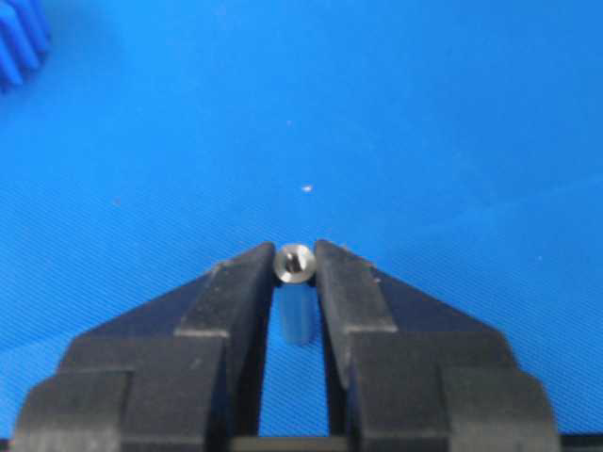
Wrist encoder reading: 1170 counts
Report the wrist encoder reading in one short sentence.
The wrist encoder reads 1170 counts.
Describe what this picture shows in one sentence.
Two dark gripper fingers close around a small white-tipped piece above a blue surface.
Can you measure the pin at 294,267 to the point at 466,218 in millimeters? Number only.
91
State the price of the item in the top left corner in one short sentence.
I can't tell its price from the photo.
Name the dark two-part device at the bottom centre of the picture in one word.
Gripper
The point at 101,181 is how far from the point at 453,400 in millimeters? Number only.
180
